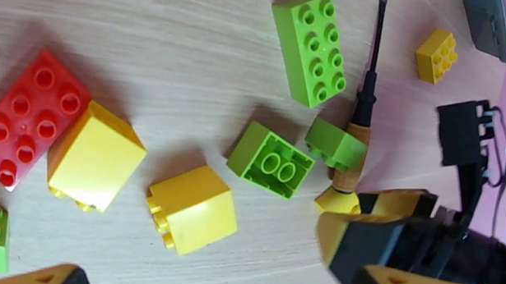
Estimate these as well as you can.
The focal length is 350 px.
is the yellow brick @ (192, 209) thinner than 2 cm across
no
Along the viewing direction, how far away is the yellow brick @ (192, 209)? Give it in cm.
17.6 cm
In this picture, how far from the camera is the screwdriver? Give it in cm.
24.8 cm
